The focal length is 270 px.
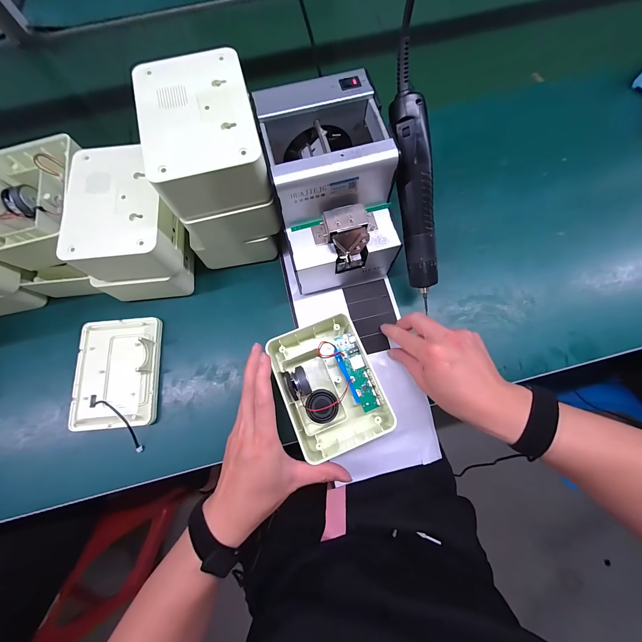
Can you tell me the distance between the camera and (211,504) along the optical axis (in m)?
0.274

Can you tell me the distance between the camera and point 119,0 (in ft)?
1.864

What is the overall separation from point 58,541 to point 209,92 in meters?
0.723

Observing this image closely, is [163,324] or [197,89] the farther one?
[163,324]

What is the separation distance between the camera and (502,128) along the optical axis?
45.1 cm

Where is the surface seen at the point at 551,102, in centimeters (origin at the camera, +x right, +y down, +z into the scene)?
(39.0, -37.1, 46.5)

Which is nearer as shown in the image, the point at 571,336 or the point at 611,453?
the point at 611,453

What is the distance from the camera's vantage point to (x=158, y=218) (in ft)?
0.941

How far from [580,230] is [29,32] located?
1.036m

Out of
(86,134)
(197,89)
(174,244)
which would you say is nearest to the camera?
(197,89)

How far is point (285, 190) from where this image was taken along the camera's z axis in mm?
262

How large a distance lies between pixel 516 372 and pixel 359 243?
0.260 m

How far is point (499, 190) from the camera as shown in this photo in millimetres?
414

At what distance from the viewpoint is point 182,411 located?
343mm

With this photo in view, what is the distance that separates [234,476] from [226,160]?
0.295 metres

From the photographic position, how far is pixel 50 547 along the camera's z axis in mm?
465

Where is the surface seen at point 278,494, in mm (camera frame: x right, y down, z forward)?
(-41, 170, 269)

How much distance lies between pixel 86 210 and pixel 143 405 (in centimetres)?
22.6

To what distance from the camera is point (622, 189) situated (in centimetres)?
41.2

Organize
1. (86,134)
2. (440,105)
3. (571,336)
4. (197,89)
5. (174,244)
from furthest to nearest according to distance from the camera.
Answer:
(86,134) → (440,105) → (571,336) → (174,244) → (197,89)

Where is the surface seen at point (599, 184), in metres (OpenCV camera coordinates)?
(0.420, -0.206, 0.414)

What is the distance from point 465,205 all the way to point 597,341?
0.815 ft

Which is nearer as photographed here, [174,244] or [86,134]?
[174,244]
